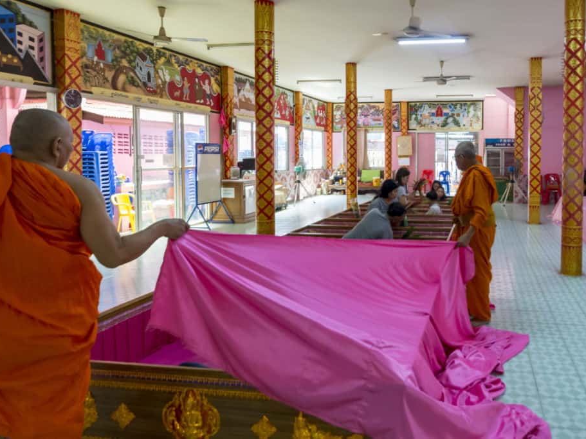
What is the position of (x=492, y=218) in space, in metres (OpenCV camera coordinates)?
(1.83, -0.01, 5.40)

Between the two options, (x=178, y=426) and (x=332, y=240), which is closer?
(x=178, y=426)

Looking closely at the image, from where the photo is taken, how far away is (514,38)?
10964 millimetres

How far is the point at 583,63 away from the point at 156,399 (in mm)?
6729

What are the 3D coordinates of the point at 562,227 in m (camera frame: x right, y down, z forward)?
(3.34, 0.10, 7.26)

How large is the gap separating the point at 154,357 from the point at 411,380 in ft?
5.55

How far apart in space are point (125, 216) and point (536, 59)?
925cm

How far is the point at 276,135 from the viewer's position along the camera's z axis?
18320 millimetres

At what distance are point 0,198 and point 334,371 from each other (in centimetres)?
141

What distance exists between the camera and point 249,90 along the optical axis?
15.4 metres

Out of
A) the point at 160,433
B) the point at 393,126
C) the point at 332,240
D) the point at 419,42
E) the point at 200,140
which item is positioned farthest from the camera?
the point at 393,126

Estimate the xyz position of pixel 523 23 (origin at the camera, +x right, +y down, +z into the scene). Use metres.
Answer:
(3.83, -3.26, 9.76)

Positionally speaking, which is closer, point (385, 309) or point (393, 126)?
point (385, 309)

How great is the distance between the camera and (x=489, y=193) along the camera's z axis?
5.18 meters

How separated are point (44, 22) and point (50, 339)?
7428 mm

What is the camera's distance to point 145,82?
1073cm

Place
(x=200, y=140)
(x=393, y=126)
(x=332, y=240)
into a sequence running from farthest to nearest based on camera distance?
(x=393, y=126), (x=200, y=140), (x=332, y=240)

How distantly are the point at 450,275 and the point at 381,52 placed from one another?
9.01 m

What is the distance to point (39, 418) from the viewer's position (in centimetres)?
211

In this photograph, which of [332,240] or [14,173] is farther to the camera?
[332,240]

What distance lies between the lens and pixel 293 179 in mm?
18736

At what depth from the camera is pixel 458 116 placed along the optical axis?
70.0ft

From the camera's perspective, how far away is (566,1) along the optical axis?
23.2ft
